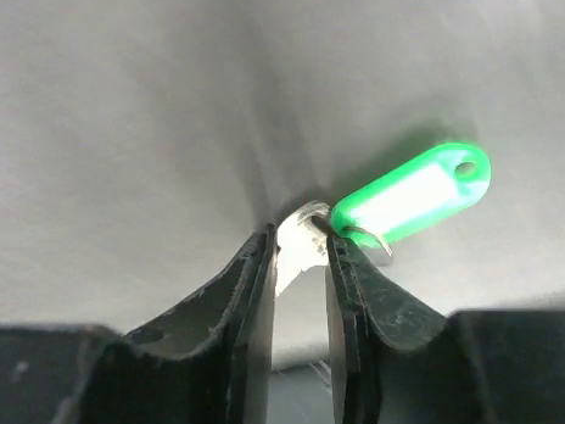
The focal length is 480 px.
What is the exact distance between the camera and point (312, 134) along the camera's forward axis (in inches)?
5.16

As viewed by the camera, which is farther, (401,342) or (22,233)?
(22,233)

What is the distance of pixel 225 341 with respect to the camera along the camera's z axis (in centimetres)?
7.3

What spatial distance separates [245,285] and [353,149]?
5.3cm

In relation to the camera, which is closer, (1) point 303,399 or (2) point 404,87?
(2) point 404,87

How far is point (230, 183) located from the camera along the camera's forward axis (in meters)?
0.142

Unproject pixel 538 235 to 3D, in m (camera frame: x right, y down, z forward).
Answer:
(0.080, 0.007, 0.144)

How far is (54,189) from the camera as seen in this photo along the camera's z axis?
14.8 cm

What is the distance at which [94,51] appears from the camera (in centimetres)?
12.3

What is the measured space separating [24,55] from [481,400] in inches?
5.25

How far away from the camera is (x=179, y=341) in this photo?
0.072 meters

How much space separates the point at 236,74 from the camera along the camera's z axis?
4.86 inches

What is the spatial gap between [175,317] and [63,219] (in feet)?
0.285

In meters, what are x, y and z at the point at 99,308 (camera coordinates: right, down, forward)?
(-0.065, 0.035, 0.177)

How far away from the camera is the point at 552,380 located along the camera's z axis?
0.031 metres

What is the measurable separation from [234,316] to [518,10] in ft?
0.313

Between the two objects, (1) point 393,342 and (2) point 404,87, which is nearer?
(1) point 393,342
